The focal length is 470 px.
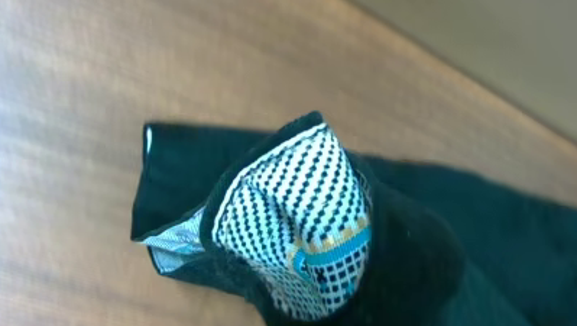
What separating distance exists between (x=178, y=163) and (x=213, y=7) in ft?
0.47

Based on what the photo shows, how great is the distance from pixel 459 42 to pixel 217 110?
26.5 centimetres

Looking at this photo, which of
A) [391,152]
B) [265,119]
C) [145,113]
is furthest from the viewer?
[391,152]

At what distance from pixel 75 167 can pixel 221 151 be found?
0.11 metres

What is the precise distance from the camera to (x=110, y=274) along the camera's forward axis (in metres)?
0.35

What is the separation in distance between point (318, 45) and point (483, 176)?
23.7cm

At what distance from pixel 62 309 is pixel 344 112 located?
0.28 meters

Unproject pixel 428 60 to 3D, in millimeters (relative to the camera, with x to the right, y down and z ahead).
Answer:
(157, -115, 508)

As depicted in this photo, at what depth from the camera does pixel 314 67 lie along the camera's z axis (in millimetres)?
449

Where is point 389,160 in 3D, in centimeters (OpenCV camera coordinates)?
(10.2, -0.3, 46.5)

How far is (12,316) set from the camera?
1.078ft

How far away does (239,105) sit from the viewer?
0.41 m

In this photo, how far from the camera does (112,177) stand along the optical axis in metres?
0.36

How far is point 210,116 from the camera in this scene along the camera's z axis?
0.40 metres

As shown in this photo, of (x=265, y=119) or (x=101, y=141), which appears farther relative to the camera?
(x=265, y=119)

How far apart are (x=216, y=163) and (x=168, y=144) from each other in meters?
0.04

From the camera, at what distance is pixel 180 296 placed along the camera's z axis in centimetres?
37.0

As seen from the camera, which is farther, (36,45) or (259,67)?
(259,67)

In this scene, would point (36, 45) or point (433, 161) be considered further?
point (433, 161)

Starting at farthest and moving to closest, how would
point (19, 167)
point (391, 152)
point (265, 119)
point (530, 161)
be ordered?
point (530, 161)
point (391, 152)
point (265, 119)
point (19, 167)

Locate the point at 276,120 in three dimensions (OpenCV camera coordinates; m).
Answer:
(-0.009, -0.038, 0.425)

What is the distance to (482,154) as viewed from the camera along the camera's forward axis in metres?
0.52

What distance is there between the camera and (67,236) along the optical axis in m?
0.35
